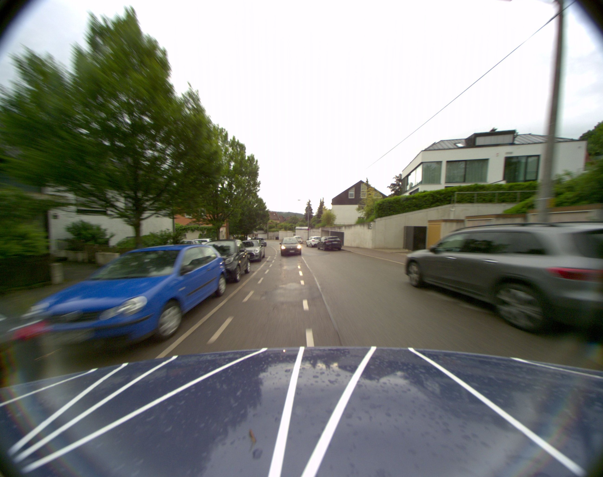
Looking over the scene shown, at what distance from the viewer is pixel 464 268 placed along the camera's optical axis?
4.26 meters

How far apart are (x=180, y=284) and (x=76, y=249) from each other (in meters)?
10.8

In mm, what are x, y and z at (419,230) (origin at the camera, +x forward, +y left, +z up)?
(16443, -9078, 825)

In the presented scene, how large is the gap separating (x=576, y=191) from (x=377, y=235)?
39.3ft

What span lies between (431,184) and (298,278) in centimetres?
2387

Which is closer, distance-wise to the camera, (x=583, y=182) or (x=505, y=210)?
(x=583, y=182)

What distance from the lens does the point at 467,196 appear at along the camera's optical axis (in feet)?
59.3

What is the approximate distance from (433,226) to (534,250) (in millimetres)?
13375

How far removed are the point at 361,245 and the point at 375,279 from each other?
15515 millimetres

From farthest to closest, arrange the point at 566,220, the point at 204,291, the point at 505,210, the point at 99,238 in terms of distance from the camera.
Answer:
1. the point at 505,210
2. the point at 99,238
3. the point at 566,220
4. the point at 204,291

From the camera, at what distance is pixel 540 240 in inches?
127

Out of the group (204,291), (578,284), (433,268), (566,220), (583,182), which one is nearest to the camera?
(578,284)

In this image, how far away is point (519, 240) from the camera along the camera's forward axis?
3574 mm

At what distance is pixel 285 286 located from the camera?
7349 mm

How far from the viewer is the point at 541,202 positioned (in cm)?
649

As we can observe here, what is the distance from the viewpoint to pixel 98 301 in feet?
9.83

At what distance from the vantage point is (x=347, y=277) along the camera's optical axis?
8487 mm

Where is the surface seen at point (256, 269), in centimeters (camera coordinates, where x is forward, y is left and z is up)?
(1113, 243, -151)

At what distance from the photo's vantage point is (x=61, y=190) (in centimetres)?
421

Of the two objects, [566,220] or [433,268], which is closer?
[433,268]

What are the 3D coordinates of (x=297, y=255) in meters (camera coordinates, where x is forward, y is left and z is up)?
(17.50, 0.40, -1.19)

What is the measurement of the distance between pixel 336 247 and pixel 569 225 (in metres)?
14.3

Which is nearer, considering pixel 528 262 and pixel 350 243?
pixel 528 262
